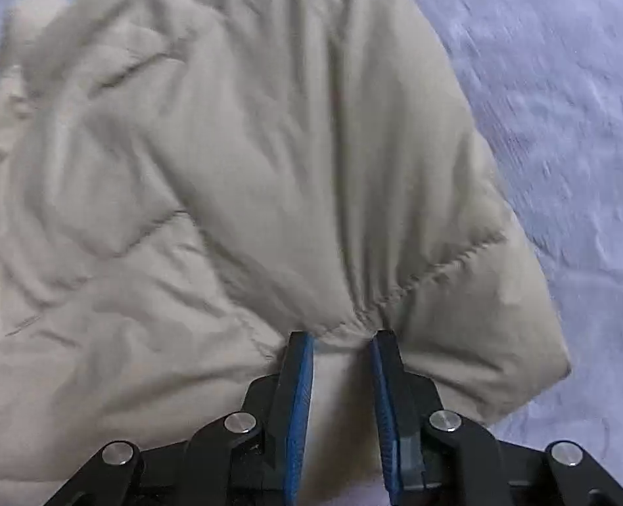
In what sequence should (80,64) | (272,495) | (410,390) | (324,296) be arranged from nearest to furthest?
(272,495), (410,390), (324,296), (80,64)

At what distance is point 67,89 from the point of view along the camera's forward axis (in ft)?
0.466

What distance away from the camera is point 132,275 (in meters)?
0.124

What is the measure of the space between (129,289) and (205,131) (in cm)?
5.6

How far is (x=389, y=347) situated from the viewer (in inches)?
3.94

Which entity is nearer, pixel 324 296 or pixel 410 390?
pixel 410 390

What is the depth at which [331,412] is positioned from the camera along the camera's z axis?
110mm

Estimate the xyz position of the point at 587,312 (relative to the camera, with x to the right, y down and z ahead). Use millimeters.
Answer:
(110, 25, 136)

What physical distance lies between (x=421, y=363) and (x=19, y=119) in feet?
0.728

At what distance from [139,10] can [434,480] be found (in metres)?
0.185

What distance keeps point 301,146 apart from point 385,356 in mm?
61

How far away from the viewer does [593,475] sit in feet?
0.172

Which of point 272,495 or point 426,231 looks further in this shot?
point 426,231

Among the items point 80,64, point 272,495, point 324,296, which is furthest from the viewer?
point 80,64

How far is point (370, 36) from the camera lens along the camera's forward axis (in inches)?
4.26

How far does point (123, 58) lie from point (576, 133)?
184 mm

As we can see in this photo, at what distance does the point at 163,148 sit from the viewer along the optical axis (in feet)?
0.399

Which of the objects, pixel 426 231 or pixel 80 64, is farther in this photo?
pixel 80 64

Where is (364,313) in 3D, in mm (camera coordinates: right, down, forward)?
(14, 17, 110)

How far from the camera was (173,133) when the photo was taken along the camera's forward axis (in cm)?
12.1

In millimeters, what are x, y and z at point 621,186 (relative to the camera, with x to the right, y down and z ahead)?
(128, -27, 133)

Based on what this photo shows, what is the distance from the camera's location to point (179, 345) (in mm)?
115

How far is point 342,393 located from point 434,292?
0.125 feet
